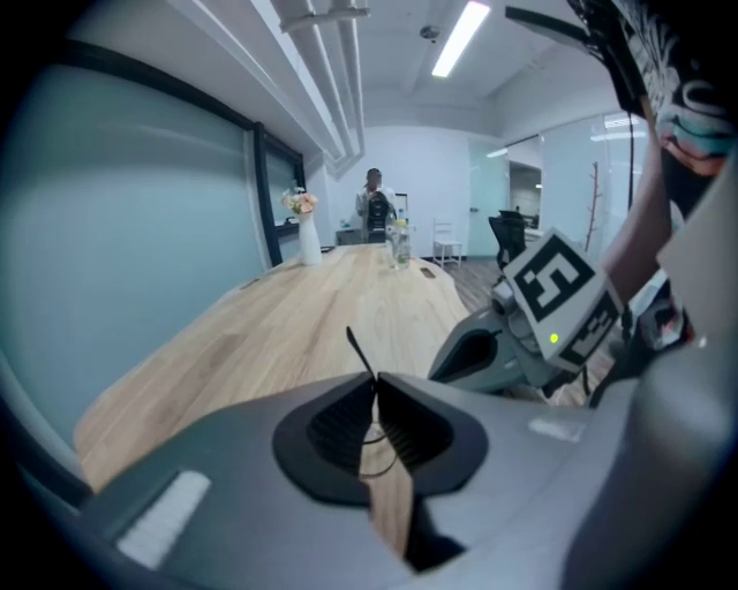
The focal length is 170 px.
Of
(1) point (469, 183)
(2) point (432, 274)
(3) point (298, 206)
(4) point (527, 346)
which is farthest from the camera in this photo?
(1) point (469, 183)

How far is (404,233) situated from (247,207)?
1.151m

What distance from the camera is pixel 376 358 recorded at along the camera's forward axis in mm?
247

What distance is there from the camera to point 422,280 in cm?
51.7

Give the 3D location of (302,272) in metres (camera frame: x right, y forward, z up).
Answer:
(-0.280, 0.687, 0.077)

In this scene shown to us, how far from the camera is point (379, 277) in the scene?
0.573 m

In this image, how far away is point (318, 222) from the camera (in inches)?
81.99

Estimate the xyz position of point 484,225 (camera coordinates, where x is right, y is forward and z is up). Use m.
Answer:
(2.251, 2.971, 1.307)

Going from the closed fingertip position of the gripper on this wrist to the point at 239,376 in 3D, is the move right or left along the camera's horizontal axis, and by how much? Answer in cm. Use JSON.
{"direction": "left", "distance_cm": 20.7}

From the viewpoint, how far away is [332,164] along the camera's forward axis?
2400mm

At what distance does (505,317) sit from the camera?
5.35 inches

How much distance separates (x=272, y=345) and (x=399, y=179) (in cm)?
331.2

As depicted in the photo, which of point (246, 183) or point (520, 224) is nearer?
point (246, 183)

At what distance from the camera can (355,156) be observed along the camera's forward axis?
8.570 ft

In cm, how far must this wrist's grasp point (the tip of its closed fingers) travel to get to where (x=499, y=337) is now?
12.1

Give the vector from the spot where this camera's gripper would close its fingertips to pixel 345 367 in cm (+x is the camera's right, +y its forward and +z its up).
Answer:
(-4.4, 12.6, -5.5)

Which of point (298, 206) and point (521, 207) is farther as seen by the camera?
point (521, 207)

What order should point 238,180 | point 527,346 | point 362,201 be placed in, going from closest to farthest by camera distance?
point 527,346 → point 238,180 → point 362,201

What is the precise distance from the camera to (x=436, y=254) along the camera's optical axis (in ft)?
10.640

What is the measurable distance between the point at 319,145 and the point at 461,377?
7.750 ft

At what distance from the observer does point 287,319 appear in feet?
1.175

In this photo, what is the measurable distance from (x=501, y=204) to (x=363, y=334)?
4.048m

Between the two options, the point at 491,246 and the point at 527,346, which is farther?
the point at 491,246

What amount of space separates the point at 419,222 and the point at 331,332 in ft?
10.496

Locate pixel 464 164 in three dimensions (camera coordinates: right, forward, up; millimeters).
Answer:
(1744, 2610, 2385)

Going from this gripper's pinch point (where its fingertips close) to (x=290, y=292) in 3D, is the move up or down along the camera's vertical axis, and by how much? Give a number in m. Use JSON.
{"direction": "up", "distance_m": 0.051}

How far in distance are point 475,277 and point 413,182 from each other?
77.08 inches
